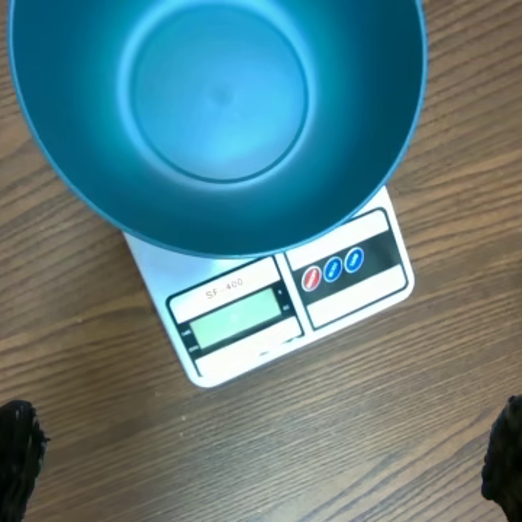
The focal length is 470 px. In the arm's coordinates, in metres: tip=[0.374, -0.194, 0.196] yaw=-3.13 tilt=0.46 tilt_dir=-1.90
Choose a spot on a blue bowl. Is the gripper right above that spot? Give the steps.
Blue bowl: pixel (221, 110)
Going straight down, the gripper lands at: (219, 313)
Offset right in the picture ≈ -0.002 m
Offset up in the picture ≈ 0.111 m
Picture right, in the arm's axes = (cos(yaw), sin(yaw)) = (cos(-3.13), sin(-3.13)) = (-1.000, -0.012)
Picture up, in the arm's axes = (-sin(yaw), cos(yaw)) = (0.012, -1.000)
Move = offset right × picture right + offset up × picture up = -0.002 × (-1.000, -0.012) + 0.111 × (0.012, -1.000) = (0.003, -0.111) m
Goal = tip + move = (0.374, -0.194) + (0.003, -0.111) = (0.377, -0.305) m
Distance to move = √(0.003² + (-0.111)²) = 0.111 m
Lined up (within 0.02 m)? 0.111 ≥ 0.02, so no
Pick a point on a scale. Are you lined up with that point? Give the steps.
Scale: pixel (247, 309)
Going straight down, the gripper lands at: (219, 313)
Offset right in the picture ≈ 0.016 m
Offset up in the picture ≈ 0.002 m
Picture right, in the arm's axes = (cos(yaw), sin(yaw)) = (cos(-3.13), sin(-3.13)) = (-1.000, -0.012)
Picture up, in the arm's axes = (-sin(yaw), cos(yaw)) = (0.012, -1.000)
Move = offset right × picture right + offset up × picture up = 0.016 × (-1.000, -0.012) + 0.002 × (0.012, -1.000) = (-0.016, -0.002) m
Goal = tip + move = (0.374, -0.194) + (-0.016, -0.002) = (0.358, -0.196) m
Distance to move = √((-0.016)² + (-0.002)²) = 0.016 m
Lined up (within 0.02 m)? 0.016 < 0.02, so yes
